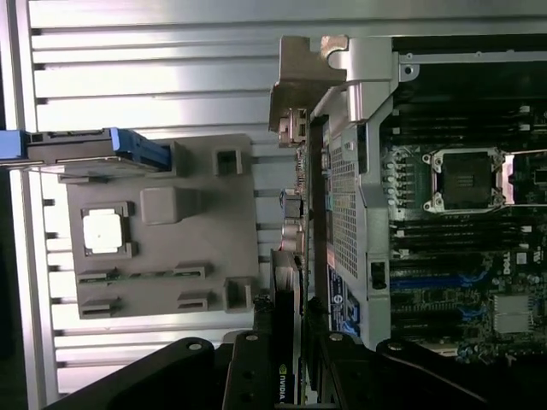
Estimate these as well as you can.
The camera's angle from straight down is 2 deg.
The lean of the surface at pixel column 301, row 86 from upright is 7 deg.
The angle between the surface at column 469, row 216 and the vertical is 89 deg.
